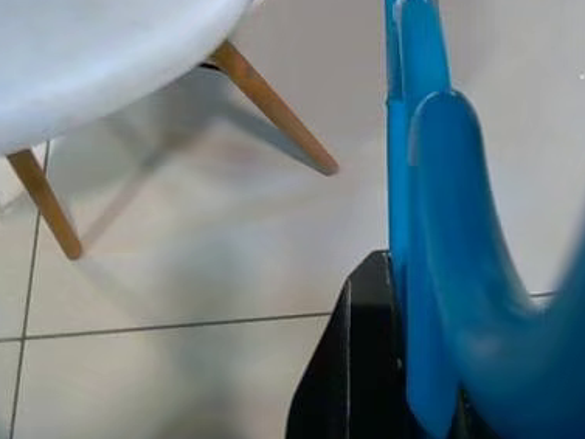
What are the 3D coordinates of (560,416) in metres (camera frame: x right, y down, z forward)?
(0.023, 0.017, 0.053)

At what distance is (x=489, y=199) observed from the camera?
6.6 cm

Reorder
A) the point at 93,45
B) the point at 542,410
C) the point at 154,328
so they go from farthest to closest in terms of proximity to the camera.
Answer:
1. the point at 154,328
2. the point at 93,45
3. the point at 542,410

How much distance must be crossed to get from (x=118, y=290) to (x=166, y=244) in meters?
0.08

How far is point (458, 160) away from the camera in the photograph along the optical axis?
0.07m

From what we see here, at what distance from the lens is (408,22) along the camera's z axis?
0.09m

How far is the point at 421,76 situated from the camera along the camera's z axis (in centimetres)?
8.4

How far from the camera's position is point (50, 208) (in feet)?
2.64

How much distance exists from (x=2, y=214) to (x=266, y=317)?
15.52 inches

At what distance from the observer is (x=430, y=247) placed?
64mm

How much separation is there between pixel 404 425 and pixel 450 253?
1.9 centimetres

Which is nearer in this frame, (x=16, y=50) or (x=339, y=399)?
(x=339, y=399)

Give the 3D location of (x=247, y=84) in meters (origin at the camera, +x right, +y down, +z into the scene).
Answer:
(-0.046, -0.142, 0.655)

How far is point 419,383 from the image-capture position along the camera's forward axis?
0.07m

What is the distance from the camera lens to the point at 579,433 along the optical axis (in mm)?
52

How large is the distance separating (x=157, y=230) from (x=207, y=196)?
0.251ft

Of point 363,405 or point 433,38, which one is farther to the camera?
point 433,38
